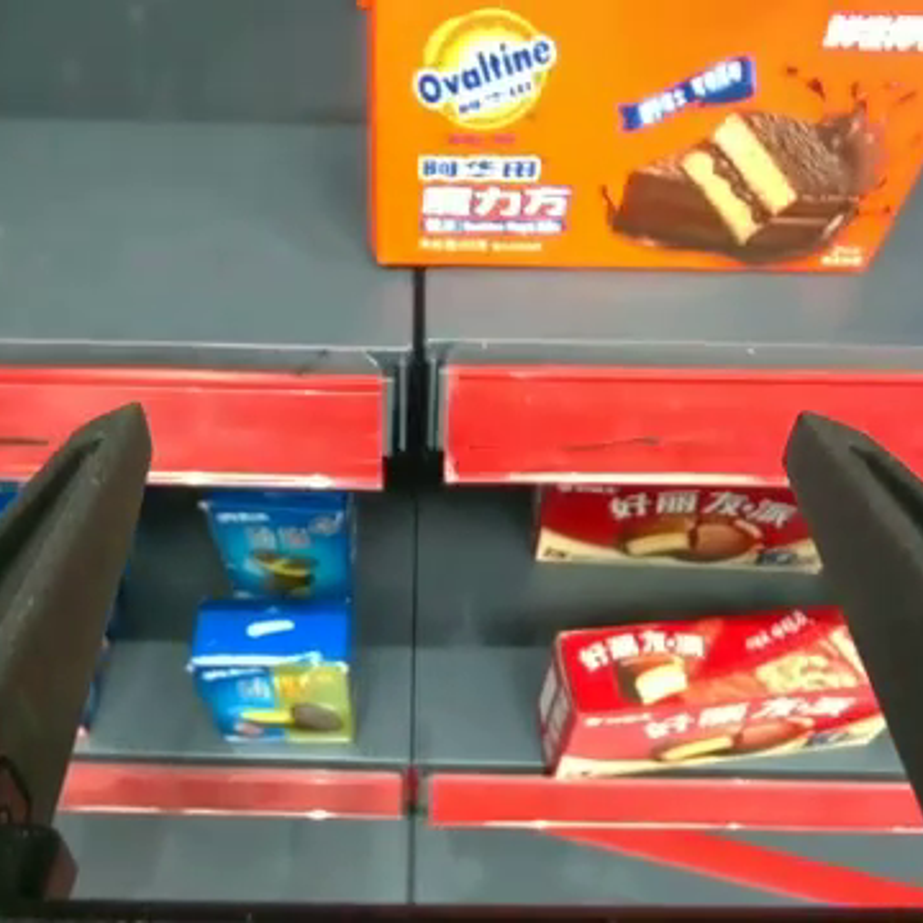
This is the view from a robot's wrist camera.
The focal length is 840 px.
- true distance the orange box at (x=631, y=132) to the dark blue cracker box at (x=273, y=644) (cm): 36.1
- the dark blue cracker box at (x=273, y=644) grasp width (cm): 9.3
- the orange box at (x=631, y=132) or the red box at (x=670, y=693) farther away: red box
